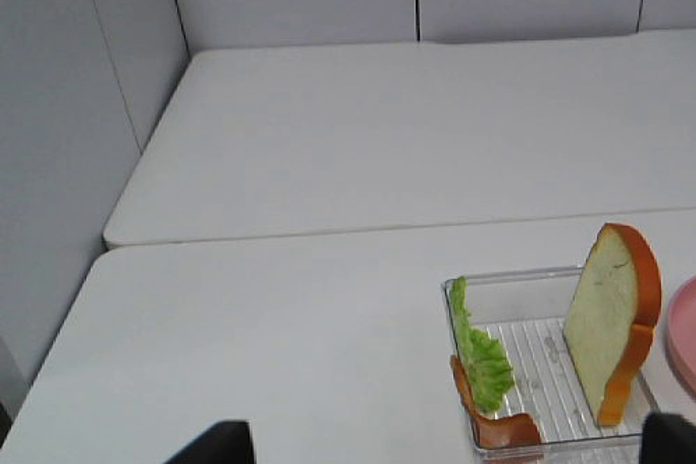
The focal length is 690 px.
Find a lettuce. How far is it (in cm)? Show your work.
Position in the image: (488, 362)
Opposite edges: (456, 279), (499, 404)
Size in the image = sqrt((499 - 456)^2 + (404 - 279)^2) = 132 px
True size ≈ 10.6 cm
Distance from the camera = focal length * true size / size in the image = 690 * 10.6 / 132 = 55.4 cm
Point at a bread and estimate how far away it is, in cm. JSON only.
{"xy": [615, 307], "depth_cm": 49.8}
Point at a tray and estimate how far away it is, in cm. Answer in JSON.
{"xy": [519, 307], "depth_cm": 62.2}
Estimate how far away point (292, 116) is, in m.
0.97
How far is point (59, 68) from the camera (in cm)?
67.0
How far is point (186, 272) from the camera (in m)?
0.69
